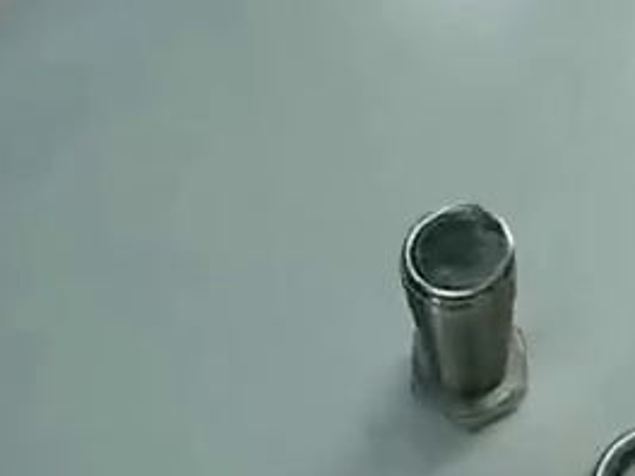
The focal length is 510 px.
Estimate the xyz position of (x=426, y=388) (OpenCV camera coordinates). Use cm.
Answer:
(2.8, 3.9, 12.6)

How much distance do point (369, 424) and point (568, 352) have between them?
0.059 metres

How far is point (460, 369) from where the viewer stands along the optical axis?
10.1 cm

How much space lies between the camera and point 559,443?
0.367 feet

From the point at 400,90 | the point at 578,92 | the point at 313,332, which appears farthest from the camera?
the point at 400,90

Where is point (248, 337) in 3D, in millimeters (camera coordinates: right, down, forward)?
(-22, 30, 158)

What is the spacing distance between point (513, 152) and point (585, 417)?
0.309 ft

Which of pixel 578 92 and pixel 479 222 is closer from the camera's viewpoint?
pixel 479 222

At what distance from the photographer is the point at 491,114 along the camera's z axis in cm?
18.0

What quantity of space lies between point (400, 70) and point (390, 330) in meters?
0.117

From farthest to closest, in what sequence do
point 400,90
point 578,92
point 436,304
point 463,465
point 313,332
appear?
point 400,90 > point 578,92 > point 313,332 > point 463,465 > point 436,304

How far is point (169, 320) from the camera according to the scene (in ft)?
0.566

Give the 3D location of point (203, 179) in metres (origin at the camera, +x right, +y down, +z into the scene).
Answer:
(-0.047, -0.025, 0.205)

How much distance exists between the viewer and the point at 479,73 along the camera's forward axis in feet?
0.639

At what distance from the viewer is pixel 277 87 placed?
0.224m

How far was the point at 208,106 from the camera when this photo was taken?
233mm

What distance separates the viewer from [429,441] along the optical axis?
0.405ft

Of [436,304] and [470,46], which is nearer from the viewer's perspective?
[436,304]

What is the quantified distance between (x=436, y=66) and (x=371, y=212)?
0.079 m

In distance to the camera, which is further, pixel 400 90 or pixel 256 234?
pixel 400 90

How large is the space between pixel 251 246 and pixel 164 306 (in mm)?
37

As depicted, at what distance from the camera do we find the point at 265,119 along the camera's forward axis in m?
0.213
